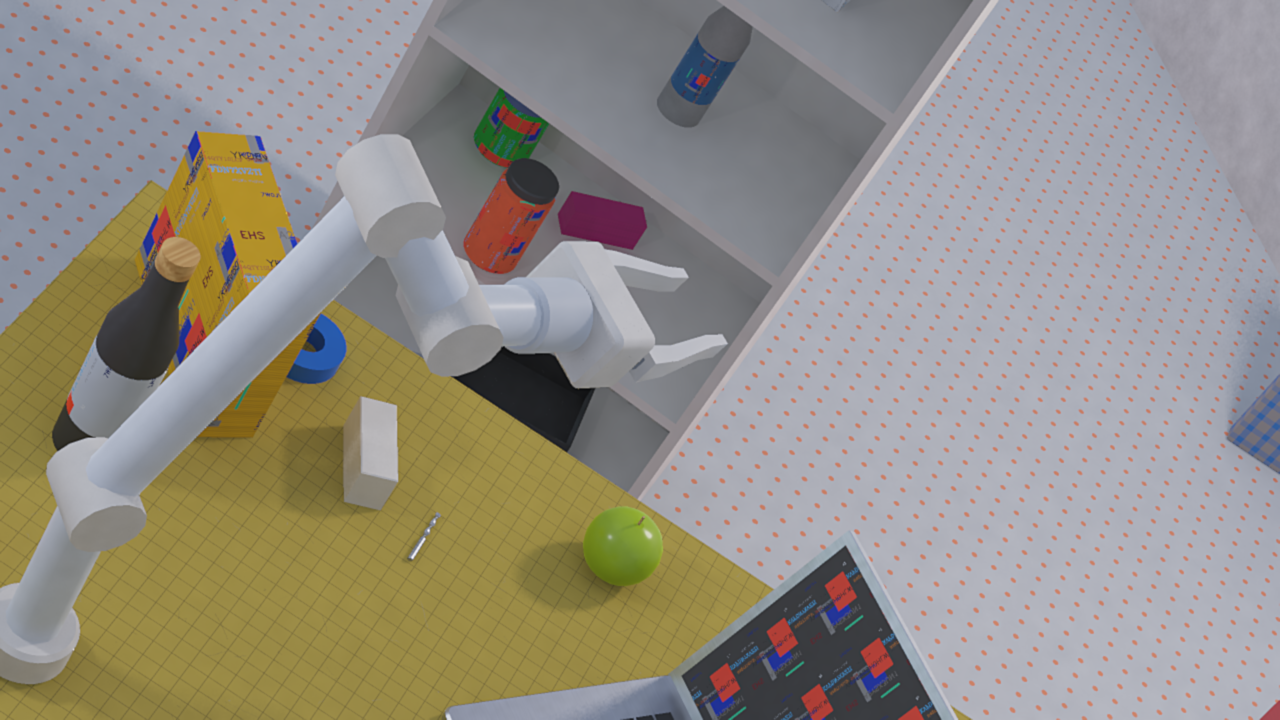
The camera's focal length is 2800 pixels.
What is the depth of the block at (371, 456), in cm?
241.1
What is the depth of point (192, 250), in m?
2.104
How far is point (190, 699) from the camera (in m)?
2.124
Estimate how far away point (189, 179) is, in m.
2.305
